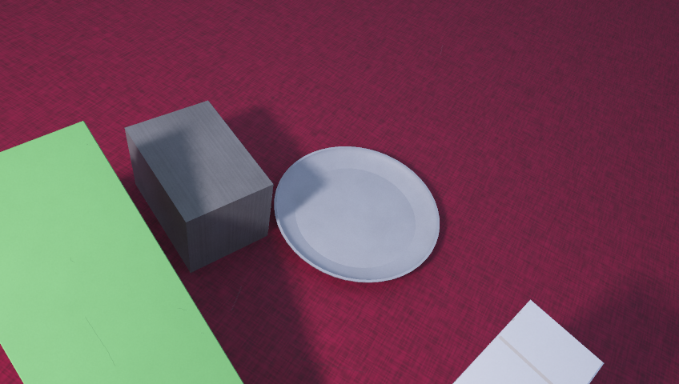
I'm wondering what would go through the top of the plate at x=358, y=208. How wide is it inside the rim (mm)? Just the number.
135
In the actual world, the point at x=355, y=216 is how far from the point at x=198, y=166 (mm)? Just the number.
141
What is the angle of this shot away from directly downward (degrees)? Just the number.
40
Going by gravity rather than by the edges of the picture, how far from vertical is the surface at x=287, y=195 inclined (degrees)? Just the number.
66
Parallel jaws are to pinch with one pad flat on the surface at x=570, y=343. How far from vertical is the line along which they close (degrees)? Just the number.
0
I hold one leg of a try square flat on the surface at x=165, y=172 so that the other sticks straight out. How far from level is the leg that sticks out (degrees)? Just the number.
90
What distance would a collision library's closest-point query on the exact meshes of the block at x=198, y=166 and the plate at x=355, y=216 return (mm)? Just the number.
7
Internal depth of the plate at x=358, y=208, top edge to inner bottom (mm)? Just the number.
10
